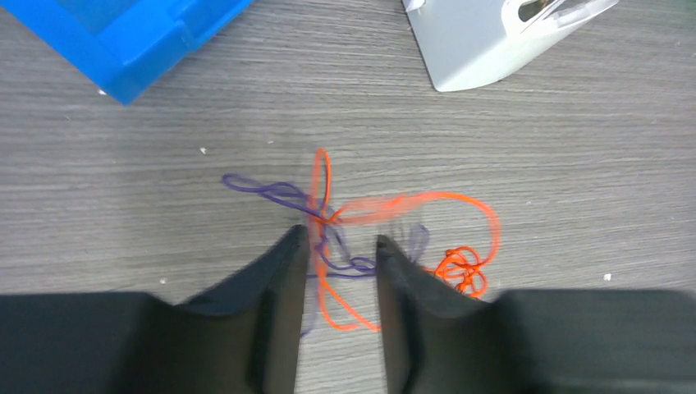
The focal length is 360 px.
Is the blue bin at (124,38) leftward or rightward of the gripper?
left

What is the depth gap between the gripper fingertips and the blue bin at (124,38), along the approach direction only? No need to be exact.
about 5 cm

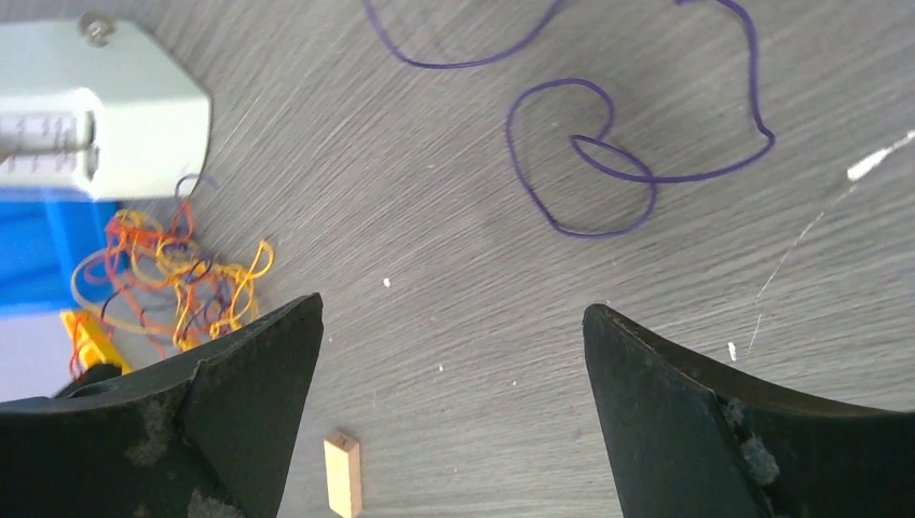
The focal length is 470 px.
Is the wooden block at (341,447) leftward or rightward of the gripper?
left

What is the depth gap between the gripper fingertips and the wooden block at (341,447), along the approach direction only? No need to be exact.
about 3 cm

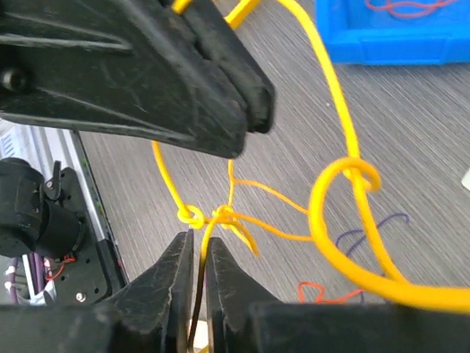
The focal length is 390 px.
Is the blue bin at (460,35) leftward or rightward of the gripper?
right

What is the depth gap between the gripper fingertips and the blue bin at (460,35), along the approach direction only? No need to be exact.
about 22 cm

